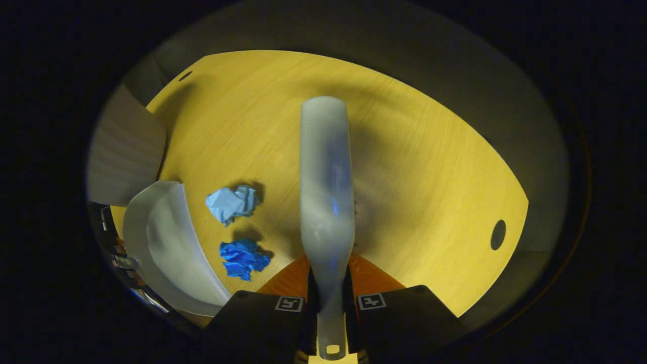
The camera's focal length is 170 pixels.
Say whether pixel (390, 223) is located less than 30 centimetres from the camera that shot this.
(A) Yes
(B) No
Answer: A
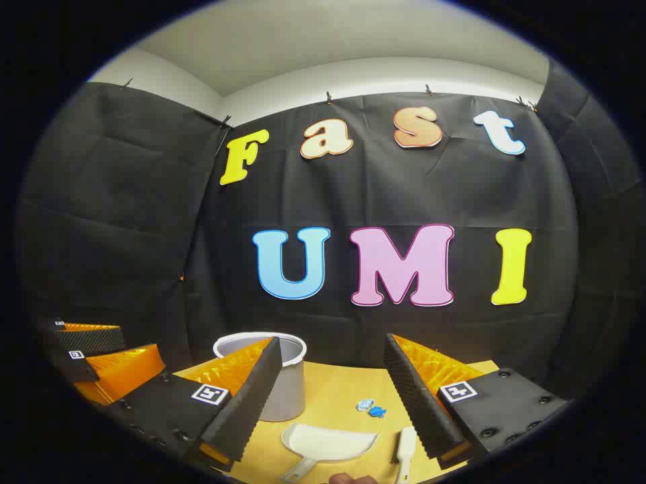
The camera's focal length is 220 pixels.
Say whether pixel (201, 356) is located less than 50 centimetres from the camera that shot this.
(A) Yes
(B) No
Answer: B
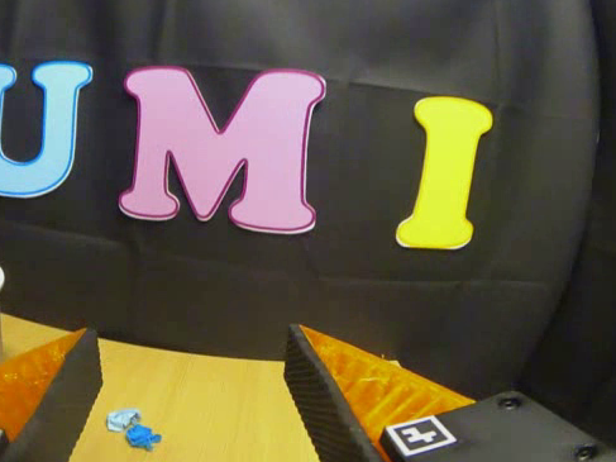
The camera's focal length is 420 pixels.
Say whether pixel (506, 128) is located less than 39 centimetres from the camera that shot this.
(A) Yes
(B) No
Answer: B
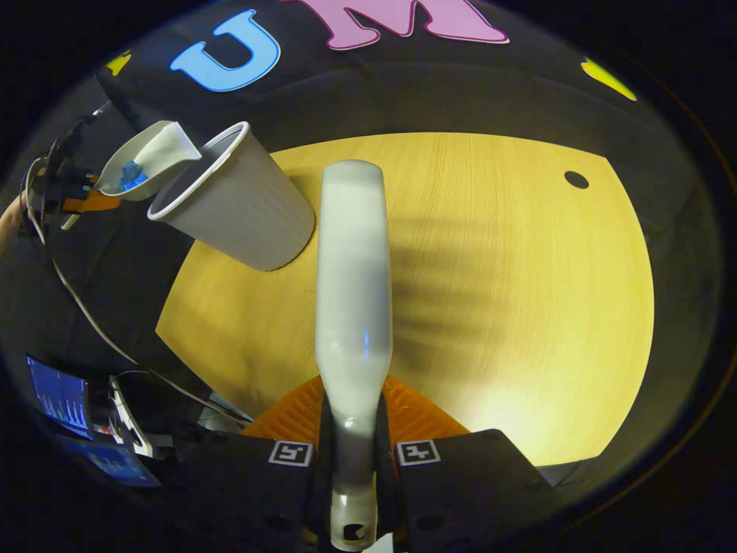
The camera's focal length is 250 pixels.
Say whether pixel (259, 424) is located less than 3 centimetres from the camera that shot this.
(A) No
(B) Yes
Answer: A
